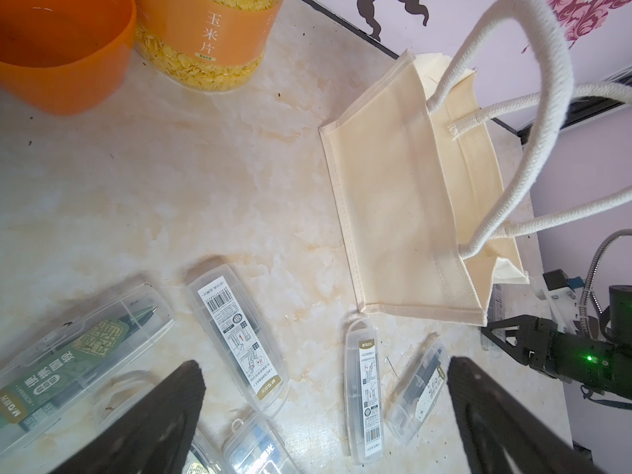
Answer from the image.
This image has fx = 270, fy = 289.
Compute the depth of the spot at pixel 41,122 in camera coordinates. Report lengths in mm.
214 mm

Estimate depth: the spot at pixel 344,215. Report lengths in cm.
33.8 cm

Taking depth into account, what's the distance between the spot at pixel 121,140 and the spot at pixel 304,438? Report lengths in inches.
12.7 in

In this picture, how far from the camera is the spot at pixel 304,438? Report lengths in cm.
27.9 cm

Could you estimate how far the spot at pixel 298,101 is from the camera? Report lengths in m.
0.343 m

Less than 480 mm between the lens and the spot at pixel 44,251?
yes

